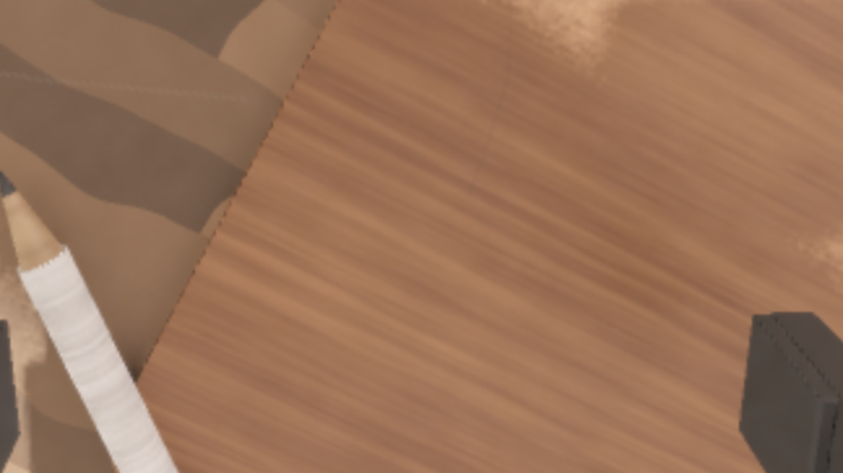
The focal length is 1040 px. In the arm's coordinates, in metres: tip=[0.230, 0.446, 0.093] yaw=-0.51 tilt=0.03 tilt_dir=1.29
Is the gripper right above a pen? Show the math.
Pen: pixel (141, 458)
Spot straight below the gripper: (374, 321)
Gap right in the picture ≈ -0.034 m
Gap up in the picture ≈ -0.019 m
Picture right, in the arm's axes = (cos(yaw), sin(yaw)) = (cos(-0.51), sin(-0.51)) = (0.873, -0.488)
Picture up, in the arm's axes = (-sin(yaw), cos(yaw)) = (0.488, 0.873)
Move = gap right × picture right + gap up × picture up = -0.034 × (0.873, -0.488) + (-0.019) × (0.488, 0.873) = (-0.039, 0.000) m
Target = tip + move = (0.230, 0.446) + (-0.039, 0.000) = (0.191, 0.446) m
Distance to move = √((-0.039)² + 0.000²) = 0.039 m
Lined up (within 0.02 m)? 0.039 ≥ 0.02, so no
